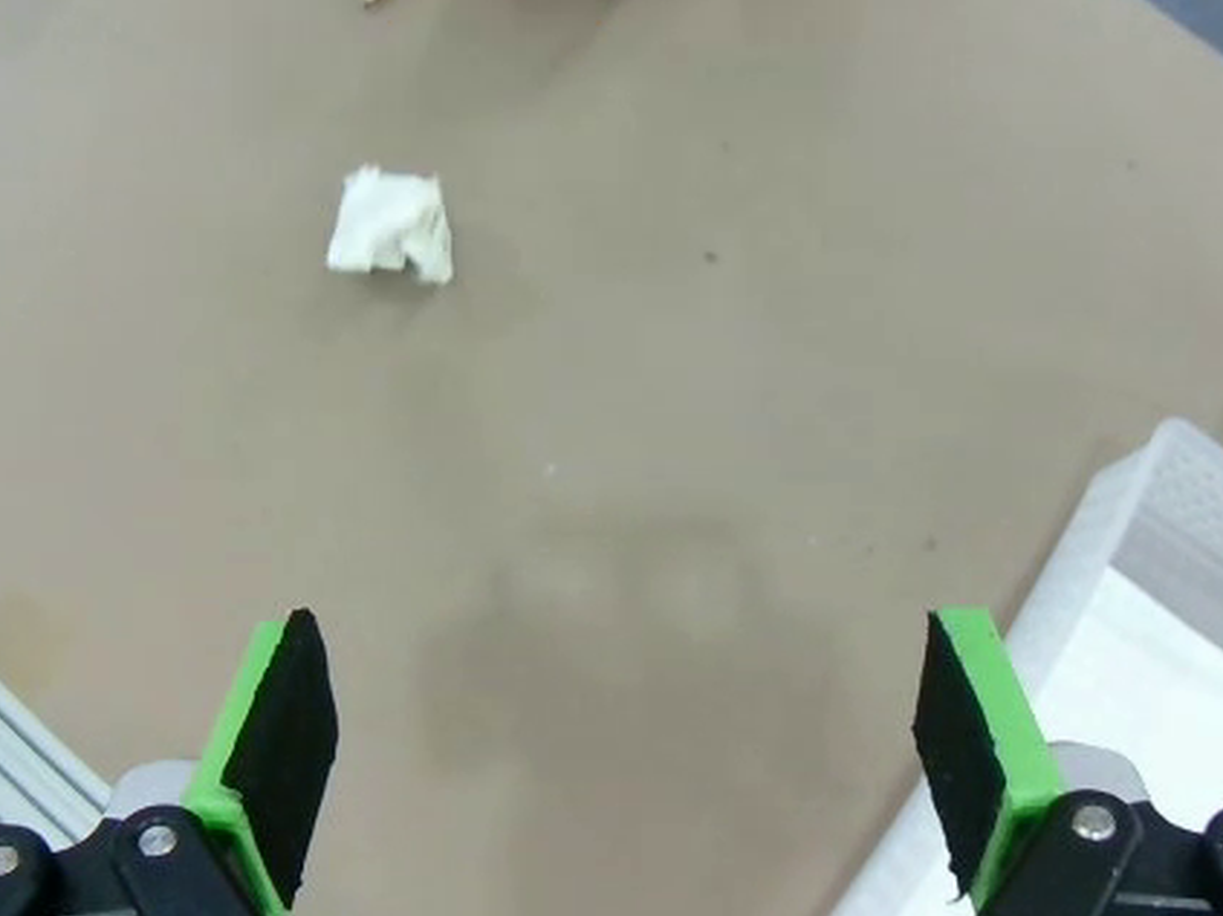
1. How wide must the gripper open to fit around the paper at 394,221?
4.8 centimetres
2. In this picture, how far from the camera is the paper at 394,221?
42.7 centimetres
